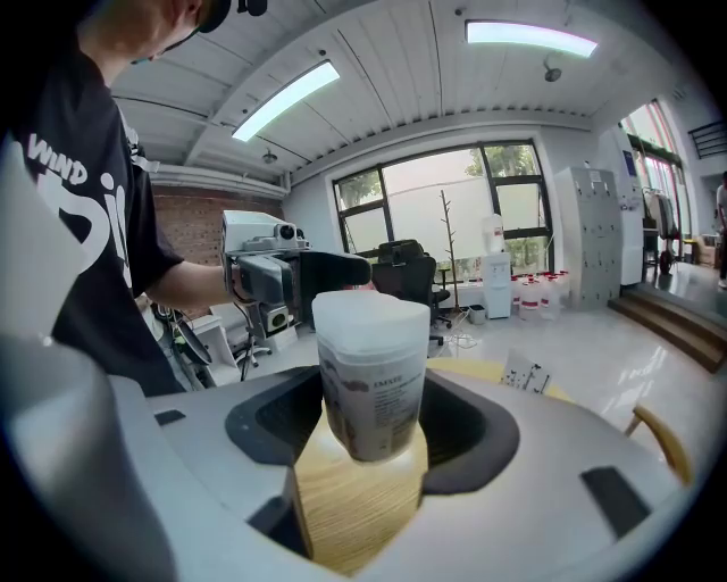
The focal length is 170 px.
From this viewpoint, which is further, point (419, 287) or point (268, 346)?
point (268, 346)

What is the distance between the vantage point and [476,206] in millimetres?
2277

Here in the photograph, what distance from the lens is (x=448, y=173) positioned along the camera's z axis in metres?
2.314

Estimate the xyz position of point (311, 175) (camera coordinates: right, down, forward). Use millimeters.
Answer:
(-1051, -2020, 2792)

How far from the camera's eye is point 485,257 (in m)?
1.855

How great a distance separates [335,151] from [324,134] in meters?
0.482

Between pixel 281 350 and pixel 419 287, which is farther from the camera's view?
pixel 281 350

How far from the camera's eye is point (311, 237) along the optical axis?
3.112m

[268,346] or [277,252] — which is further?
[268,346]

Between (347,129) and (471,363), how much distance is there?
295.3 cm

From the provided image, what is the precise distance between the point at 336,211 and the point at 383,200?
904 mm

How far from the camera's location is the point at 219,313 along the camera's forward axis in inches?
68.23

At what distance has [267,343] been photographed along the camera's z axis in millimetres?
2174

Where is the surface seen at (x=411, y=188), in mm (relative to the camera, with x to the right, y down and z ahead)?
(716, -1588, 2572)

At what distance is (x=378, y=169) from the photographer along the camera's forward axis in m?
2.627

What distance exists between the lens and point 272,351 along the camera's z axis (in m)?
2.123

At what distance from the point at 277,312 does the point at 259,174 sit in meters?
3.613
